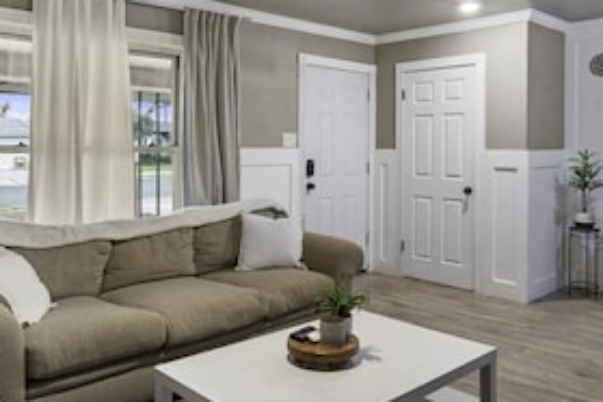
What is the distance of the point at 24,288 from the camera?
8.78ft

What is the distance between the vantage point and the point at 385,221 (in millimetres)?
5817

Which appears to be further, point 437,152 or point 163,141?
point 437,152

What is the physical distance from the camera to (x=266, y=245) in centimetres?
386

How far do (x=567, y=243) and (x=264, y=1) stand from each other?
11.3 feet

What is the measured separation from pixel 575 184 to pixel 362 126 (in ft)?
6.51

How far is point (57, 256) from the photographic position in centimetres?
310

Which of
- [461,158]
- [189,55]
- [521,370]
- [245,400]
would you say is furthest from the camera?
[461,158]

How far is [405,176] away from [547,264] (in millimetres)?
1461

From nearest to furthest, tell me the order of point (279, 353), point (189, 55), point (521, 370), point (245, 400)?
point (245, 400) → point (279, 353) → point (521, 370) → point (189, 55)

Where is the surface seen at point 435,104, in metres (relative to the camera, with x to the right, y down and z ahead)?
(1.24, -0.92, 5.28)

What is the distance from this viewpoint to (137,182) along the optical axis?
394 centimetres

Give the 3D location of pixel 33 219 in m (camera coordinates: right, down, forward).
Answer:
(-1.66, 0.10, 3.46)

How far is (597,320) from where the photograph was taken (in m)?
4.37

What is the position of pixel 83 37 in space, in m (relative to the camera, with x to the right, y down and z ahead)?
(-1.42, -1.07, 3.52)

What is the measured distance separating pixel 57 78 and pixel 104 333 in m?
1.73

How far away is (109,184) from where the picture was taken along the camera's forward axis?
3.72m

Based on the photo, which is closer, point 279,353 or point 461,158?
point 279,353

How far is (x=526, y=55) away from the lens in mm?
4620

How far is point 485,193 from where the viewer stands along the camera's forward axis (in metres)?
5.02

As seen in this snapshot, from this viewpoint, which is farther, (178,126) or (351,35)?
(351,35)

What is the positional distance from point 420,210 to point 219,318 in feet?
9.82

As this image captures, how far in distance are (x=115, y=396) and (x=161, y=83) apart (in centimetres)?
231
